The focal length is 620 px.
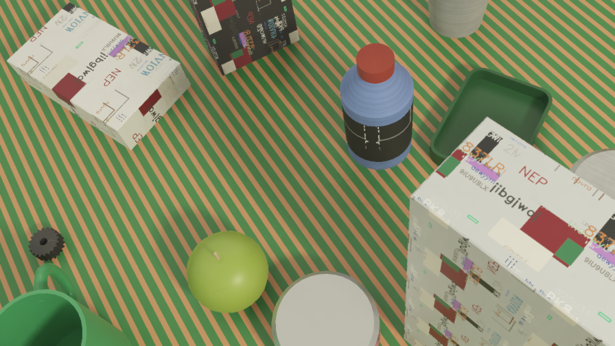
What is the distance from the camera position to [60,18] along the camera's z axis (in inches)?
26.61

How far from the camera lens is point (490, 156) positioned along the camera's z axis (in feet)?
0.922

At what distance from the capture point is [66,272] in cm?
57.1

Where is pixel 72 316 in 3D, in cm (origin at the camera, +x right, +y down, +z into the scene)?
(-19.4, 11.8, 51.3)

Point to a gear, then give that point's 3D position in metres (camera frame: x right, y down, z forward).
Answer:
[46,244], at (-0.240, 0.065, 0.574)

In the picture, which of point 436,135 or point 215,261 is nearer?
point 215,261

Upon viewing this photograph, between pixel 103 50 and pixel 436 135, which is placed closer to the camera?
pixel 436 135

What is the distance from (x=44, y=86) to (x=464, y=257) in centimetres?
51.1

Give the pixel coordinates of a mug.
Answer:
(54, 317)

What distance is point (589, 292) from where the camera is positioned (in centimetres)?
24.7

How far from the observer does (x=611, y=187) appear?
0.428 meters

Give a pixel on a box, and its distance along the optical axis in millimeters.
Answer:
(101, 74), 630 millimeters

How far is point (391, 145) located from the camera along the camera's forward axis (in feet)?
1.791

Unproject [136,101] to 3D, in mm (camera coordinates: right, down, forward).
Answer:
(-167, -69, 608)

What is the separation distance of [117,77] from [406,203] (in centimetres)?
31.4

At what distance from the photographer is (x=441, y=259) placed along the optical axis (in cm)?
30.6

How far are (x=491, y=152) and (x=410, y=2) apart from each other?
43.1 centimetres

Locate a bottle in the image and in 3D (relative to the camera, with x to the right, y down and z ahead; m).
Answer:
(377,108), at (0.057, -0.052, 0.502)

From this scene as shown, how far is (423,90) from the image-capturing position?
2.027 ft

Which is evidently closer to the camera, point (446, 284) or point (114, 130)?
point (446, 284)

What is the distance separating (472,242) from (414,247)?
0.062m
